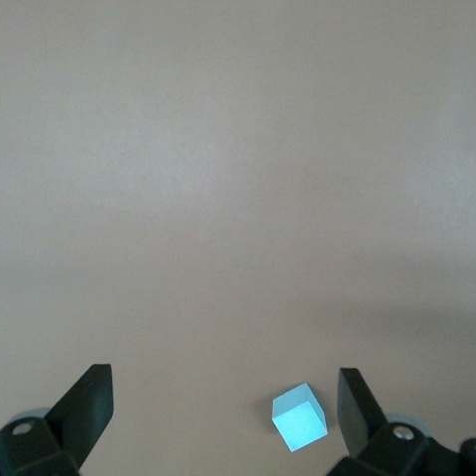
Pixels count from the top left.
**What's the distance between the gripper's fingertips and the light blue cube @ (x=299, y=418)? Round it. Use a full sentence.**
From the fingertips, the distance to the light blue cube @ (x=299, y=418) comes to 44 cm.

